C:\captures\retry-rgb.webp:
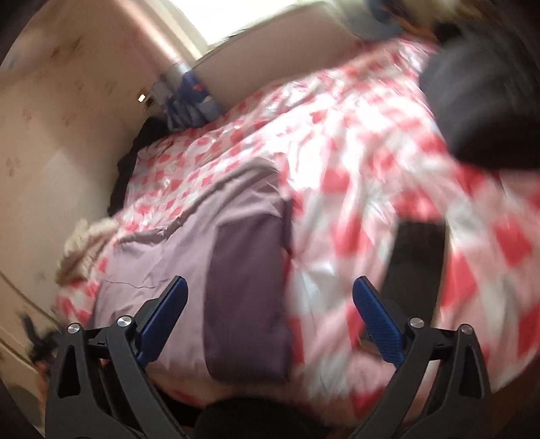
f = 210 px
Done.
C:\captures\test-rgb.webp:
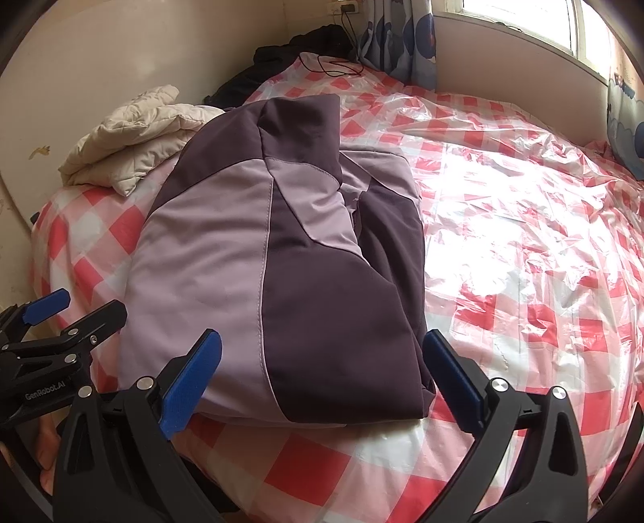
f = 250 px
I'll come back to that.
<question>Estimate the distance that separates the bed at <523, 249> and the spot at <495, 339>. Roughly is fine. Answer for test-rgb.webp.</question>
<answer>~0.21 metres.</answer>
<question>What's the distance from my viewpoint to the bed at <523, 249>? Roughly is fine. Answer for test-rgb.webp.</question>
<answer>~0.35 metres.</answer>
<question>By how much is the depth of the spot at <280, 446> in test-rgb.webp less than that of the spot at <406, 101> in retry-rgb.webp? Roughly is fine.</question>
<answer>0.22 metres.</answer>
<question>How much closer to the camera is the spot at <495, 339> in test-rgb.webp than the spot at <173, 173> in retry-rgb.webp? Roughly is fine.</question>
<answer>0.69 metres.</answer>
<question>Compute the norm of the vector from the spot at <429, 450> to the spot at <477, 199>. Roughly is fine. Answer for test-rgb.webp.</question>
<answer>~0.47 metres.</answer>
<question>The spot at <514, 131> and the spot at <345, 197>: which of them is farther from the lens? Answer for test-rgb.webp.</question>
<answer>The spot at <514, 131>.</answer>
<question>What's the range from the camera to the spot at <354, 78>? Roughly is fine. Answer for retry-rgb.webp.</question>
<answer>~0.59 metres.</answer>
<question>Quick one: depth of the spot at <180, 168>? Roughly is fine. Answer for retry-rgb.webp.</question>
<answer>~0.89 metres.</answer>
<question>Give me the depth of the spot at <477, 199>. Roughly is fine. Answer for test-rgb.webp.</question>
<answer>~0.44 metres.</answer>
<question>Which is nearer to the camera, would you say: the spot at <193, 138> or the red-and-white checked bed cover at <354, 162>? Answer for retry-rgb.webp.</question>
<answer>The red-and-white checked bed cover at <354, 162>.</answer>
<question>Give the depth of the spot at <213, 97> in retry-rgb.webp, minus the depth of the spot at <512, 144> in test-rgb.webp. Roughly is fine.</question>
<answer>0.48 metres.</answer>
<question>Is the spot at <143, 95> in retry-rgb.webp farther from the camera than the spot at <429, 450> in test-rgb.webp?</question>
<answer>Yes.</answer>
